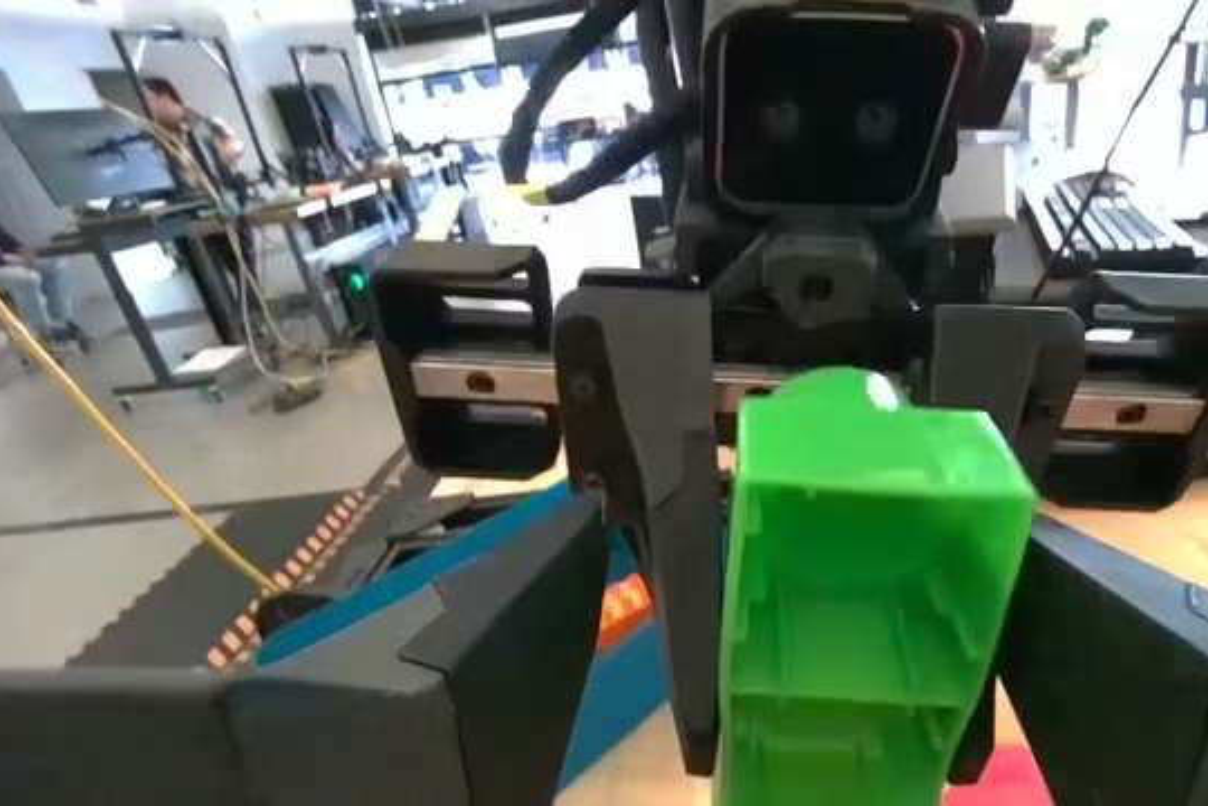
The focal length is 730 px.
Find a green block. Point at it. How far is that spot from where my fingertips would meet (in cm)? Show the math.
Where the fingertips would meet: pixel (782, 537), depth ~ 11.0 cm
Green block: pixel (884, 495), depth ~ 7.7 cm
Ahead = object depth - fingertip depth = 7.7 - 11.0 = -3.3 cm
Right of the fingertips ~ 0.8 cm
Down from the fingertips ~ -1.0 cm
Total distance = sqrt(ahead**2 + right**2 + down**2) = sqrt((-3.3)**2 + 0.8**2 + (-1.0)**2) = 3.5 cm
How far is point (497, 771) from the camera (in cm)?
6.9
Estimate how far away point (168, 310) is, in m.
4.288
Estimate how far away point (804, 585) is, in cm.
8.4
